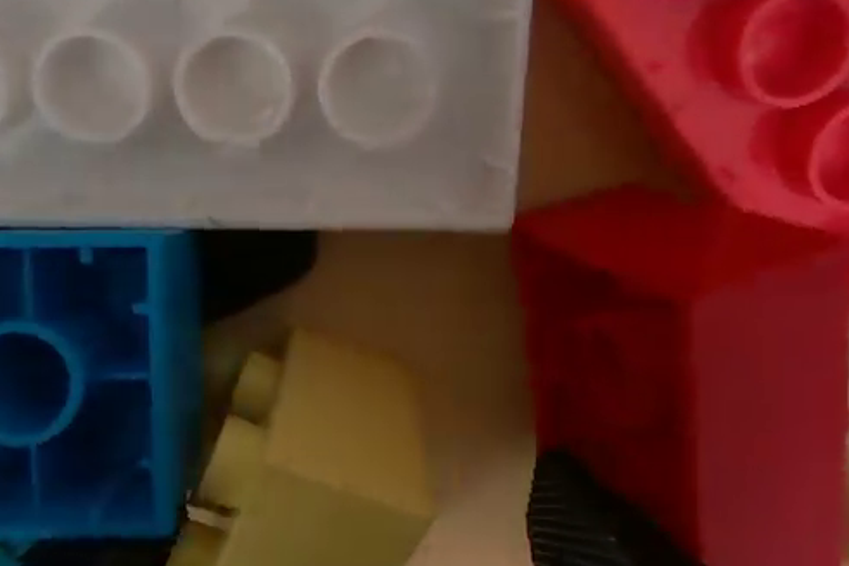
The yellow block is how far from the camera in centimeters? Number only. 6.9
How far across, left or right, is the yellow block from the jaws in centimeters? left 0.4
